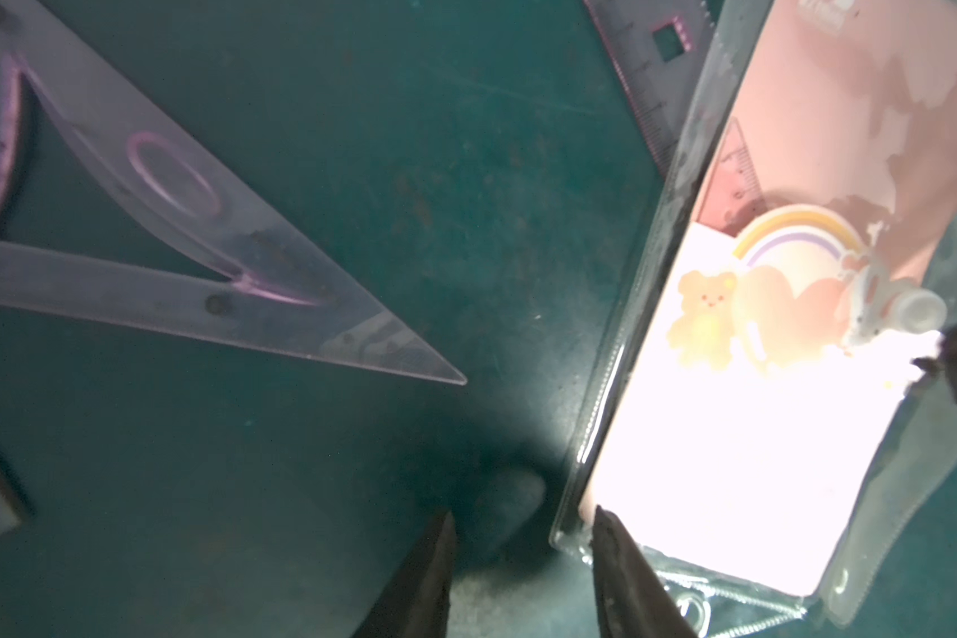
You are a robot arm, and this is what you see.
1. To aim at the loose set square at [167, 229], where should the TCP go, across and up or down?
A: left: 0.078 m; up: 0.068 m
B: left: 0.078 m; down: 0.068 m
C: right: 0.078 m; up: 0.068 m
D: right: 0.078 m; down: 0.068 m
A: left: 0.078 m; up: 0.068 m
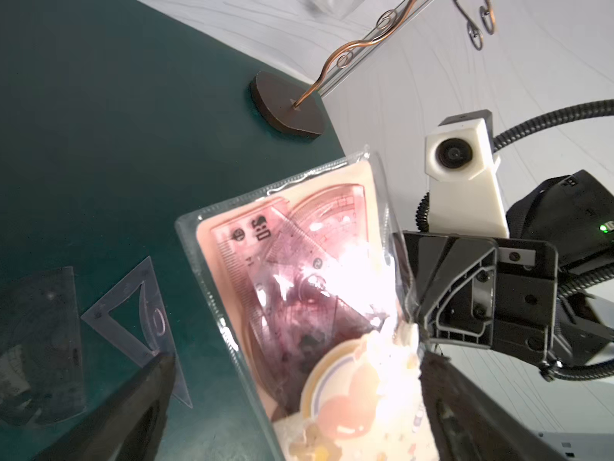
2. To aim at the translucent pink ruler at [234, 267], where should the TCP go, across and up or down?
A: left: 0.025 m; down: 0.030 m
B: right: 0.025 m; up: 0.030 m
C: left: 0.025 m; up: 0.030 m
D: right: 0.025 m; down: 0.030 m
C: left: 0.025 m; up: 0.030 m
